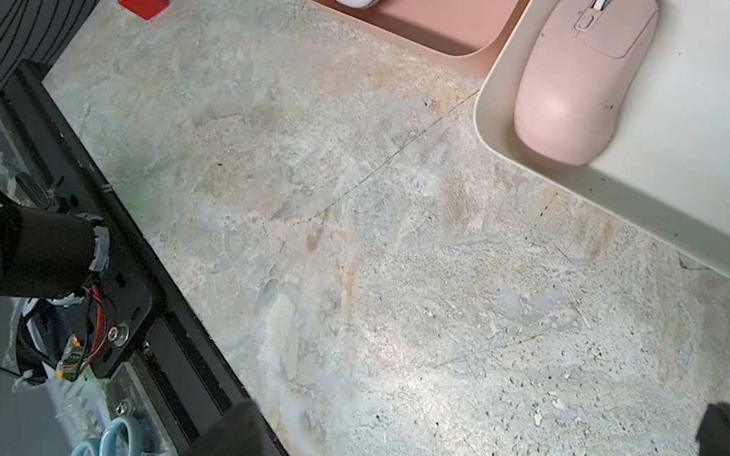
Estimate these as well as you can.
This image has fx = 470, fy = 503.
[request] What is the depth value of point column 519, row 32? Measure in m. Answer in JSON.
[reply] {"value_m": 0.253}
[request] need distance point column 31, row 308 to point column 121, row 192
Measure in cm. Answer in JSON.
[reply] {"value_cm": 10.5}
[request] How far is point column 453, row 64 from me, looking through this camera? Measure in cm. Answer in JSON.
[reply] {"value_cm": 29.6}
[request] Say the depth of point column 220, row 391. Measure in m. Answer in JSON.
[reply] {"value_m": 0.372}
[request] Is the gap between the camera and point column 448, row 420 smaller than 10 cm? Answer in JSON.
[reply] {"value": false}
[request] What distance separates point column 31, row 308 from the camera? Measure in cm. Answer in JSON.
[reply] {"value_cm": 46.8}
